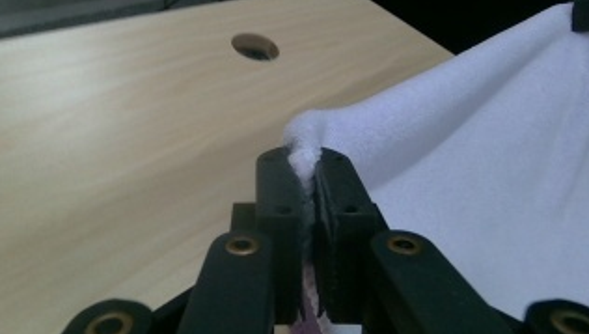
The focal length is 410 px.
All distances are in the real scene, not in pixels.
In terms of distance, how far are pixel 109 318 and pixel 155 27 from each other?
0.372 meters

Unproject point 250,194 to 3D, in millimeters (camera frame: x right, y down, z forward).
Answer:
(-31, 19, 277)

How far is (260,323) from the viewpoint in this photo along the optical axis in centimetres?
5.5

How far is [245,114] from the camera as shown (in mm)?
331

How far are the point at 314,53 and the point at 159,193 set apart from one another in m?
0.247

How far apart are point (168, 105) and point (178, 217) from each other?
0.105 meters

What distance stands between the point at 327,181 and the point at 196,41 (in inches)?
12.92

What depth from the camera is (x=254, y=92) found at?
355 mm

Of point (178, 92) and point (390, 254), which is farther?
point (178, 92)

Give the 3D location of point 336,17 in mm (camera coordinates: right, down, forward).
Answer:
(51, -187, 506)

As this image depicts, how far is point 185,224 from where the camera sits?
0.807ft

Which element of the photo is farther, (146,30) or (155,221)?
(146,30)

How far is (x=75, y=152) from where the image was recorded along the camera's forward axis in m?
0.255

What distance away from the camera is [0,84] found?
0.272 m

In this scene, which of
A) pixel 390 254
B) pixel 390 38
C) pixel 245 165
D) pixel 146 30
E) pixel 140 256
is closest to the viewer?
pixel 390 254

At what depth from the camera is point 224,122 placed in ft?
1.042

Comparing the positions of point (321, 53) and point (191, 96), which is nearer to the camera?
point (191, 96)

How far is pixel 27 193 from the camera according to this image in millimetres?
226

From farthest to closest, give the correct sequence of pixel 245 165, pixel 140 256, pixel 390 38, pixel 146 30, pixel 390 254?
pixel 390 38, pixel 146 30, pixel 245 165, pixel 140 256, pixel 390 254

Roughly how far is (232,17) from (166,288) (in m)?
0.314

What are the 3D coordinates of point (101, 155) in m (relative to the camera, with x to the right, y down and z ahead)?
(-0.129, -0.007, 0.260)

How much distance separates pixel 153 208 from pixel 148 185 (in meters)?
0.018

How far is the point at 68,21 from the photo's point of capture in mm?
1364
